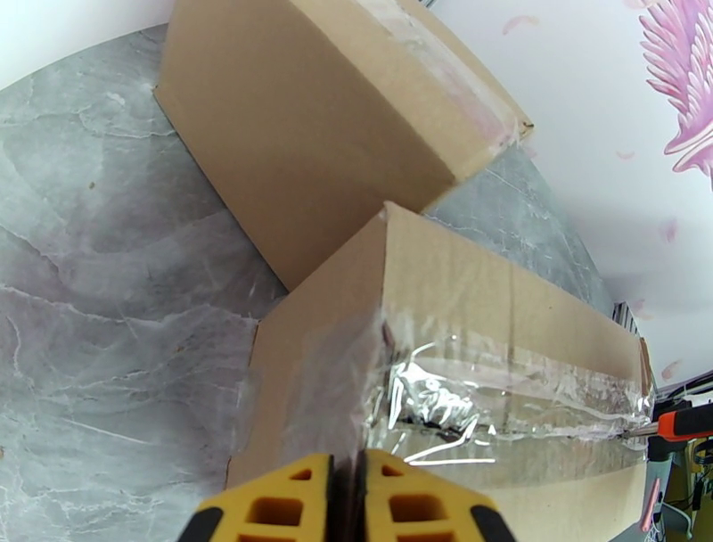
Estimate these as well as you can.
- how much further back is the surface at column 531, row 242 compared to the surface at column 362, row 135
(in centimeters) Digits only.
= 31.0
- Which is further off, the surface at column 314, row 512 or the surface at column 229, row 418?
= surface at column 229, row 418
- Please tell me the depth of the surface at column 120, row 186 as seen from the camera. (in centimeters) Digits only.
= 22.9
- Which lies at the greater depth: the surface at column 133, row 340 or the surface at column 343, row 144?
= surface at column 133, row 340
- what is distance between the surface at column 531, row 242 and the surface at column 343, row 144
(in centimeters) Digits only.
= 39.0
